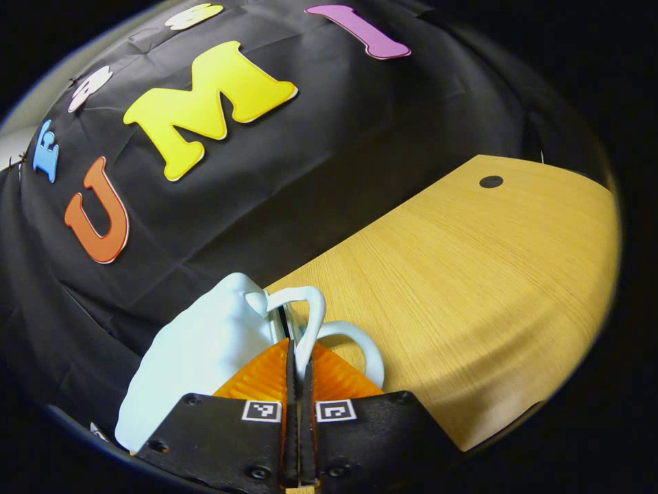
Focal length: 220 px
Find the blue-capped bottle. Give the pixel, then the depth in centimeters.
I can't answer that: there isn't a blue-capped bottle in the photo.
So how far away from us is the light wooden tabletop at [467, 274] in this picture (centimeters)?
Estimated at 24.3 cm.
